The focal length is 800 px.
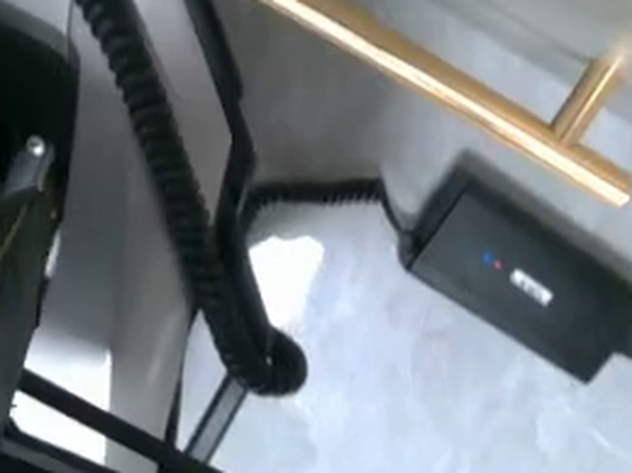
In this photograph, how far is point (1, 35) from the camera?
0.446 m

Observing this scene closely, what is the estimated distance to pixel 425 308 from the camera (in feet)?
2.632

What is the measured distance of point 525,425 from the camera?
0.848 m

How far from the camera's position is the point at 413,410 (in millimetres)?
833

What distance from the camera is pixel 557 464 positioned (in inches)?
34.06

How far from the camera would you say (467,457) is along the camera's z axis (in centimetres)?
85.3

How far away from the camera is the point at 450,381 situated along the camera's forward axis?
82.6 centimetres

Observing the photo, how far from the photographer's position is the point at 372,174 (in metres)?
0.755

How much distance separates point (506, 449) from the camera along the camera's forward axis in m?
0.855
